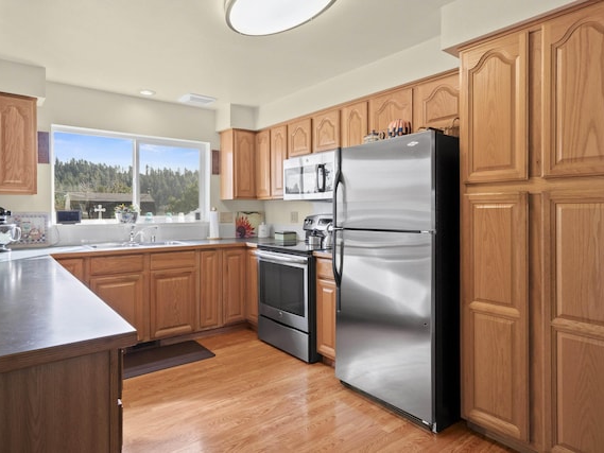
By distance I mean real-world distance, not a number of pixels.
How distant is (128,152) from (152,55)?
141 cm

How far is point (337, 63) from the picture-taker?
314 centimetres

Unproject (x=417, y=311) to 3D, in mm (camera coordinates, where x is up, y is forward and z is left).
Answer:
(-470, 2243, -640)

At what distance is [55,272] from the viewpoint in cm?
215

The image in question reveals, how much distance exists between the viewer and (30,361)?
928 mm

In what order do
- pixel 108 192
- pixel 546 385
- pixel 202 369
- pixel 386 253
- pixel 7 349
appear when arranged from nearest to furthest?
pixel 7 349
pixel 546 385
pixel 386 253
pixel 202 369
pixel 108 192

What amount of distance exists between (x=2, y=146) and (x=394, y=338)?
3.20 meters

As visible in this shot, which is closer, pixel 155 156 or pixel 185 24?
pixel 185 24

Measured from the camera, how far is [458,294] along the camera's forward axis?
2.31 m

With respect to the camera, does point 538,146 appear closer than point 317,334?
Yes

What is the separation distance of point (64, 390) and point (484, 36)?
7.65 ft

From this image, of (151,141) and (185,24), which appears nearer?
(185,24)

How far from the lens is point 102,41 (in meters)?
2.72

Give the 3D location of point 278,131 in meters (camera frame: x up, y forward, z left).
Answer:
(0.98, 4.17, 0.24)

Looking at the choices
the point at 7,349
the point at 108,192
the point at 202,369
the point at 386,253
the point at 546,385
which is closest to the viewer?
the point at 7,349

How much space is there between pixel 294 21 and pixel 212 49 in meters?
1.03

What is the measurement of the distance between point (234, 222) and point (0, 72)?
2486mm

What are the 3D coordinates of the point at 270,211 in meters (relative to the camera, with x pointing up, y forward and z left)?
(0.18, 4.79, 0.38)

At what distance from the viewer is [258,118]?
176 inches

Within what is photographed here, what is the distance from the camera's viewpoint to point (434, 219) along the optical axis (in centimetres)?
216

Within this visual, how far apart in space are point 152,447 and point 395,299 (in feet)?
4.96

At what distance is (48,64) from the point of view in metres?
3.13

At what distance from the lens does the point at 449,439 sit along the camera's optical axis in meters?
2.14
